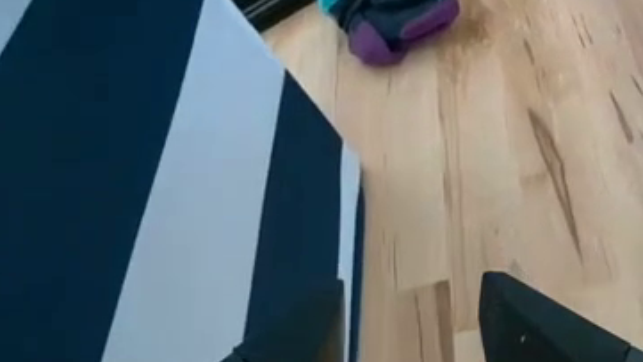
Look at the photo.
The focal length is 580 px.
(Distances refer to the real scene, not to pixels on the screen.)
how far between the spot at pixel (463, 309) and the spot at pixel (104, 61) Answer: 0.199 m
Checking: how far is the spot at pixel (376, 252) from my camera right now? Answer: 0.347 m
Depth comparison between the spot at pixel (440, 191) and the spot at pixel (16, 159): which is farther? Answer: the spot at pixel (440, 191)
